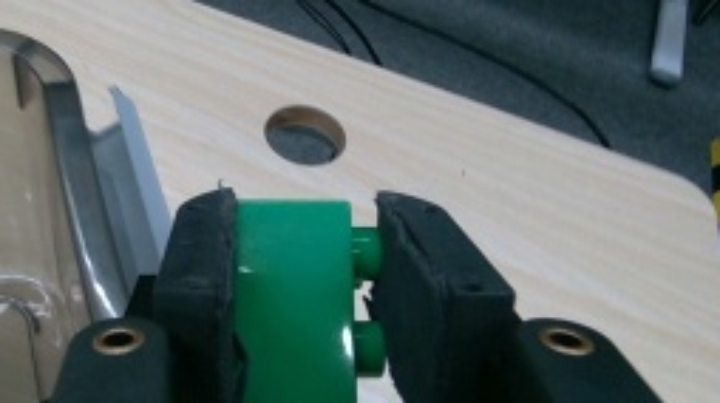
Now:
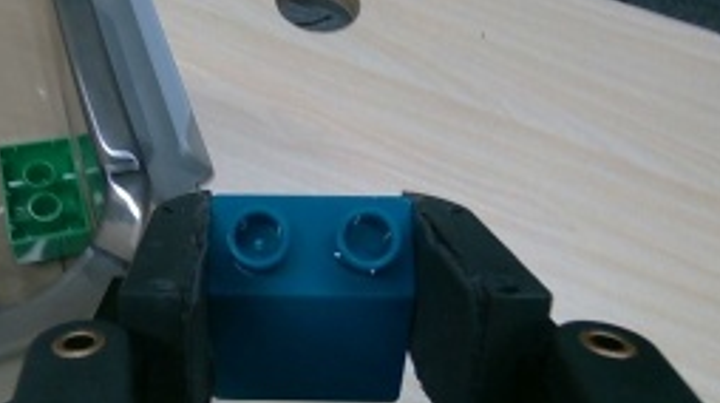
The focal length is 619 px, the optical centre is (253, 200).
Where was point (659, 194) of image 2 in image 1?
[637, 337]
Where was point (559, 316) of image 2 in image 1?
out of view
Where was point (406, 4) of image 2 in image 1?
[389, 139]
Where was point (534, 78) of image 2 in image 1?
[512, 216]
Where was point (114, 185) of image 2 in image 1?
hidden
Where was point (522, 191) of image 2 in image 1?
hidden
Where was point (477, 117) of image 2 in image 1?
hidden
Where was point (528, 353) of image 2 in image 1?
on the gripper
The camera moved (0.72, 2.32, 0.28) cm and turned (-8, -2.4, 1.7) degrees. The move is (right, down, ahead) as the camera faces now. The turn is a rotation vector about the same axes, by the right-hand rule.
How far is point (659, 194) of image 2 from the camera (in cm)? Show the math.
In image 1: (637, 337)
Lens distortion: small
With the camera's turn undone = (637, 337) rotated by (8, 2.4, -1.7) degrees = (668, 239)
Parallax in y = 239 - 194 = 45 px
Pixels from centre = 239 - 200 = 39 px
Depth = (focal length · move down - pixels from centre · move ahead) / parallax = (619 · 2.32 - 39 · 0.28) / 45 = (1436.08 - 10.92) / 45 = 1425.16 / 45 = 31.7 cm
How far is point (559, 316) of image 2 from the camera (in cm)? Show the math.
In image 1: out of view, so can't triangulate
Depth by eye ≈ 27.2 cm
